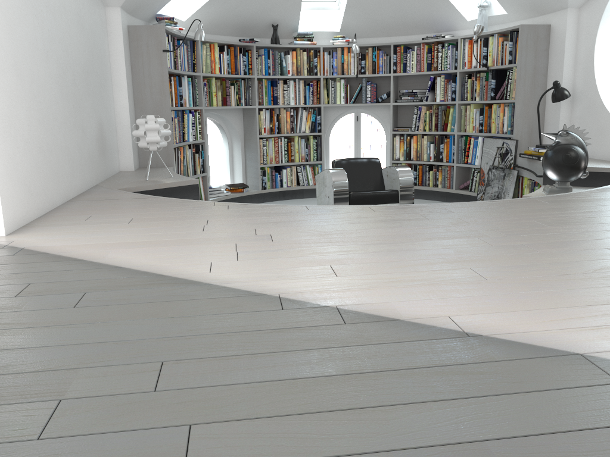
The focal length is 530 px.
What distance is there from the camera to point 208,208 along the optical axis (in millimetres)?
3046

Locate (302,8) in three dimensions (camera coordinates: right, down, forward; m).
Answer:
(-0.04, -2.74, 7.06)

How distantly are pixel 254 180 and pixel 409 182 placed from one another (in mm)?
2605

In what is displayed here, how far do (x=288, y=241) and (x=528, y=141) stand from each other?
14.6 feet

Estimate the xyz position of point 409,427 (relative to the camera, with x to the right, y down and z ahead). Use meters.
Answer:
(0.19, 0.38, 0.94)

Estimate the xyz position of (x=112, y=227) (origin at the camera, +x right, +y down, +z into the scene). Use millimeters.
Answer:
(-955, 71, 2617)

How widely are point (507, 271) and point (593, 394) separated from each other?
79 cm

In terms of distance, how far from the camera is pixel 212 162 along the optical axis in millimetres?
27634

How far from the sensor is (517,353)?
1.21 m

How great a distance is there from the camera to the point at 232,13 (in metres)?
6.41

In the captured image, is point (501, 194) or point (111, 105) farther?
point (501, 194)

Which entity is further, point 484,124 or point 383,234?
point 484,124

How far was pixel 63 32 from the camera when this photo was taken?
349cm

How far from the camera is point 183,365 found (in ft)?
3.91

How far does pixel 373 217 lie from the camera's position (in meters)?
2.71

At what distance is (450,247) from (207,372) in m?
1.25

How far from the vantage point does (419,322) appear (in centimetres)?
139

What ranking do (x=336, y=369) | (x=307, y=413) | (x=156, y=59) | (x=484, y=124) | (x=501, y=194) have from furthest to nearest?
(x=484, y=124)
(x=501, y=194)
(x=156, y=59)
(x=336, y=369)
(x=307, y=413)

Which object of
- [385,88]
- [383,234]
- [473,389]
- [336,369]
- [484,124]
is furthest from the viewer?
[385,88]

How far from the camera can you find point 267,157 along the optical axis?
707cm

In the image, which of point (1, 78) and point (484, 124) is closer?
point (1, 78)

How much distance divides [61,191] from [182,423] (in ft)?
8.92

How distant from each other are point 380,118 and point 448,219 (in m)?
5.17
